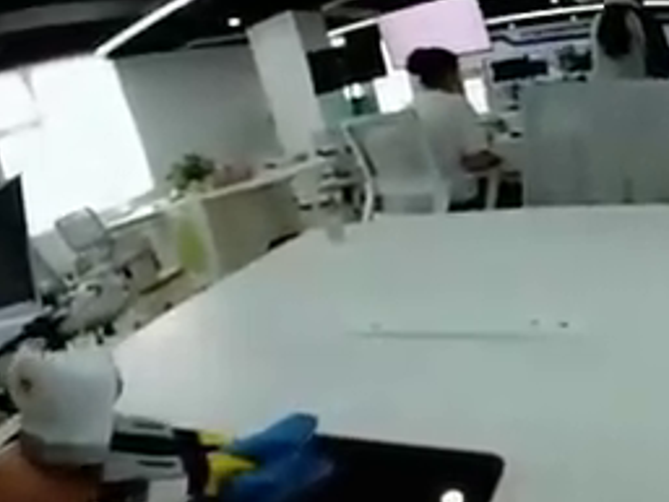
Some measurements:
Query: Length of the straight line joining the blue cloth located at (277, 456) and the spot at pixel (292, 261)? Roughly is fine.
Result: 0.75 m
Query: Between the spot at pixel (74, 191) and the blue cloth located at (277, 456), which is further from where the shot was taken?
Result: The spot at pixel (74, 191)
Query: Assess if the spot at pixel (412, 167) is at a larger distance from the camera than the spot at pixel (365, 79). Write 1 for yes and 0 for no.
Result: 0
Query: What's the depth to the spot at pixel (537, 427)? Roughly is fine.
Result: 0.39 m
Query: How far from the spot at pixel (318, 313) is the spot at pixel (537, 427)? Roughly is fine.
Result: 0.42 m
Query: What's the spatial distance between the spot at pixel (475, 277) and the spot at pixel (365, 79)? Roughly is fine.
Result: 3.56 m
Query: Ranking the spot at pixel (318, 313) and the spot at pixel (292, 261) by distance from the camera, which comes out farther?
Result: The spot at pixel (292, 261)
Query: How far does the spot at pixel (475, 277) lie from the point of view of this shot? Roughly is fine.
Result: 0.77 m
